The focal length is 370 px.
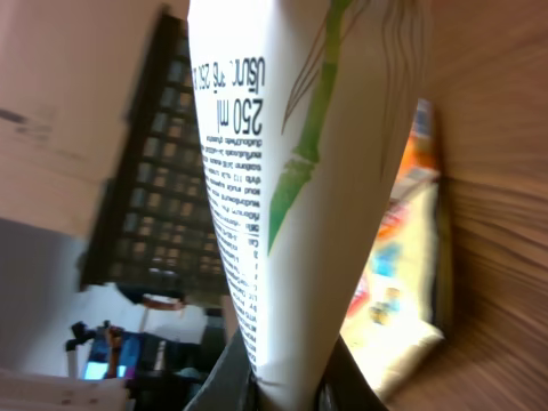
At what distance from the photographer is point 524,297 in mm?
179

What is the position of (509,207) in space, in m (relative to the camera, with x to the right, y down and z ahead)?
(0.134, 0.001, 0.204)

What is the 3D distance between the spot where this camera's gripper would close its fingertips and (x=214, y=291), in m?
0.497

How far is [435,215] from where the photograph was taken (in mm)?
233

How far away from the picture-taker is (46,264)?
10.558ft

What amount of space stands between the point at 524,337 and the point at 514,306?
0.016 metres

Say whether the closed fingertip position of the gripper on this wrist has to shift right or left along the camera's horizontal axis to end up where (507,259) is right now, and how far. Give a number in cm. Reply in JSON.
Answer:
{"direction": "right", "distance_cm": 12.4}

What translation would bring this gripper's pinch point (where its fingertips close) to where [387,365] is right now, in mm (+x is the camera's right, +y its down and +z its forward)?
(61, 56, 112)

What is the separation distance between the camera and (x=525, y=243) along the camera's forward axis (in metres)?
0.188

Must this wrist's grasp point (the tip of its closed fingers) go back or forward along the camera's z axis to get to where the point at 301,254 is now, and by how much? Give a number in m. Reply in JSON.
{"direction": "back", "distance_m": 0.033}

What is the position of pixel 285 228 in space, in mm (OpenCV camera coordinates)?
(2, 4, 61)

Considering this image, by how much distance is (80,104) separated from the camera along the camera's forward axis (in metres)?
0.825

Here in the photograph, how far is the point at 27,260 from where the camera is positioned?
10.460 ft

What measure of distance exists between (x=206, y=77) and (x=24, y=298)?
3.898 m

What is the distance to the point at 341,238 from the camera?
0.063 meters

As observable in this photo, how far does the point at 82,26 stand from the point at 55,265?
298.4cm

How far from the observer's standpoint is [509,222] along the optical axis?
20.1cm

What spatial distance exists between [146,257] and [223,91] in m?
0.512

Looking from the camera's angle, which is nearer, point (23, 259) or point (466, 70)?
point (466, 70)

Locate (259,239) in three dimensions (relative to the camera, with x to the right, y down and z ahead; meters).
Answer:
(-0.002, 0.006, 0.063)

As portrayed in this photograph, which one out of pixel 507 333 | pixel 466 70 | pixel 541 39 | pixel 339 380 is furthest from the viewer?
pixel 466 70

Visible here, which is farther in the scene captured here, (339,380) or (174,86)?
(174,86)

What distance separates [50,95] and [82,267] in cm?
50.2

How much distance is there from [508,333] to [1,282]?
388.3 centimetres

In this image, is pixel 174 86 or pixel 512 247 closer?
pixel 512 247

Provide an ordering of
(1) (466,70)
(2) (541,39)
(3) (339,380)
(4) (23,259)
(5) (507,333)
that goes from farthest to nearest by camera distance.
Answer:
(4) (23,259)
(1) (466,70)
(2) (541,39)
(5) (507,333)
(3) (339,380)

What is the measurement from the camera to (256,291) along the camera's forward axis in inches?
2.59
